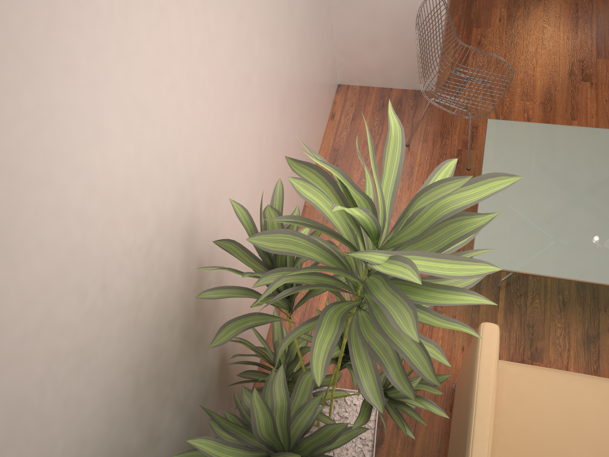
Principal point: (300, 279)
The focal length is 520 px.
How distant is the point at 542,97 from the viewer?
364 centimetres

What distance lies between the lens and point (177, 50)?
5.16 ft

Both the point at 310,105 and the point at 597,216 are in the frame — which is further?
the point at 310,105

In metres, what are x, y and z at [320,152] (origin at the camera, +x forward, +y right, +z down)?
(3.66, 0.14, -0.89)

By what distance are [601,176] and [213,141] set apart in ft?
6.42

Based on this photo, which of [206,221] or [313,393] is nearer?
[206,221]

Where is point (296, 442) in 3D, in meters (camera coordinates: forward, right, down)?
(1.62, -0.01, 0.50)

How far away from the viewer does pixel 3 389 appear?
1095 millimetres

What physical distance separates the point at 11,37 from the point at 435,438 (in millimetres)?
2454

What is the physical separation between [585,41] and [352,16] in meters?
1.79

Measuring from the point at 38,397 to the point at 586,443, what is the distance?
2.10 meters

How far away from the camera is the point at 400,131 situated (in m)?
1.17

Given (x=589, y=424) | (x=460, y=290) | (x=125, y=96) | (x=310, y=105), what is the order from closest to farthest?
(x=460, y=290) → (x=125, y=96) → (x=589, y=424) → (x=310, y=105)

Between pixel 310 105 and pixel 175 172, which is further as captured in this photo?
pixel 310 105

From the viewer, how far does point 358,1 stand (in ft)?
10.9

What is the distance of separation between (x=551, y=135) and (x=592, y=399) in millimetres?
1381

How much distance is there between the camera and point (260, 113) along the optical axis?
237cm

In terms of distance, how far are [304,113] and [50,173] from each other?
2207 mm

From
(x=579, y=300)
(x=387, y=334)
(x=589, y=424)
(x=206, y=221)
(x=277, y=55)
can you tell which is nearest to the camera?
(x=387, y=334)

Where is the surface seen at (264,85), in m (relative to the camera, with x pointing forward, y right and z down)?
(2.37, -0.16, -0.88)

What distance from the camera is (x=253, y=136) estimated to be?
233 centimetres

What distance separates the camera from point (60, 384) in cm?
128

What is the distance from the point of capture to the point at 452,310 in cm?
299
